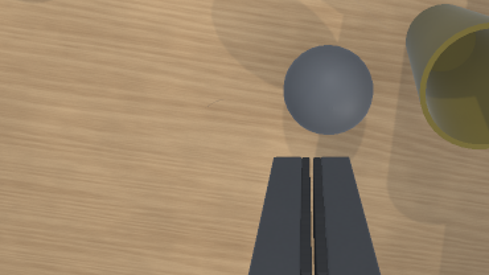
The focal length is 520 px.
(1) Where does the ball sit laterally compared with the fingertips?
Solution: Right by 12 mm.
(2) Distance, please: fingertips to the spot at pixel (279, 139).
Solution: 248 mm.
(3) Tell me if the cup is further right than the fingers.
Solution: Yes.
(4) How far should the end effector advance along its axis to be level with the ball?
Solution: 172 mm.
